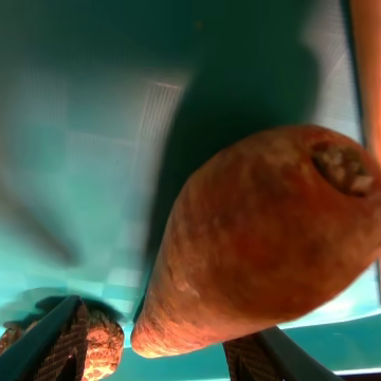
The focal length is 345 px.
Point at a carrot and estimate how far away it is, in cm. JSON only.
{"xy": [262, 233], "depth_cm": 4.6}
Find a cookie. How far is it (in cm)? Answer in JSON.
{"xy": [99, 344], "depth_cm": 11.9}
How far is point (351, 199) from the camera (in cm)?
4.4
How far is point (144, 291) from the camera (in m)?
0.11
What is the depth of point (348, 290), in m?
0.11
